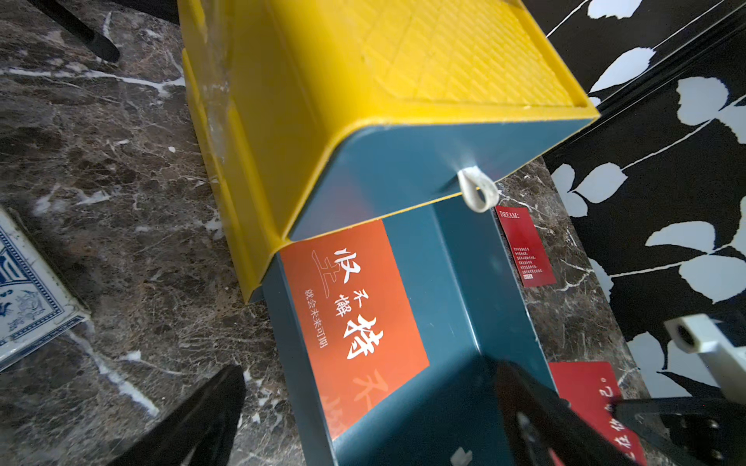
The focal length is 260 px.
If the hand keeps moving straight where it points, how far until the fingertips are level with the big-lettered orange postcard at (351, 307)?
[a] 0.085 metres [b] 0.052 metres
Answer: [a] 0.085 metres
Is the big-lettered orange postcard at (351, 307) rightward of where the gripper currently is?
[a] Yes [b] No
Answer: [b] No
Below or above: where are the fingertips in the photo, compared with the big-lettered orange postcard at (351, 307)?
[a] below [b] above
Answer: [a] below
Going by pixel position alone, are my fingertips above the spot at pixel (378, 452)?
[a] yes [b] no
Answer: [a] yes
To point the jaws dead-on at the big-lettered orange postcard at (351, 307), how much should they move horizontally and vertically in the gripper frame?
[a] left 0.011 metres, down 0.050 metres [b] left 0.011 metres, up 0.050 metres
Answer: [a] left 0.011 metres, down 0.050 metres
